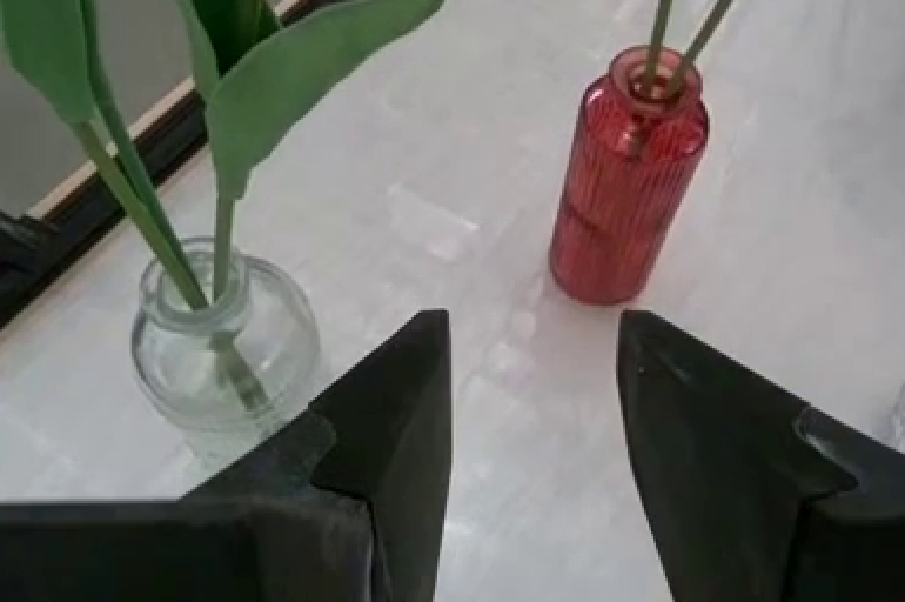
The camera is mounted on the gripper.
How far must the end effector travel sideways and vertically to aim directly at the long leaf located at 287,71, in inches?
Left by 1.6 inches and up by 1.4 inches.
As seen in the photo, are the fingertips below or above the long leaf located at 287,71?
Below.
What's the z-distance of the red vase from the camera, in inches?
11.3 inches.
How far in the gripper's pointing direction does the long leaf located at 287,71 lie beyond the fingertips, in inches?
1.2 inches.
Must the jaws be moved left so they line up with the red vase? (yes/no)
No.
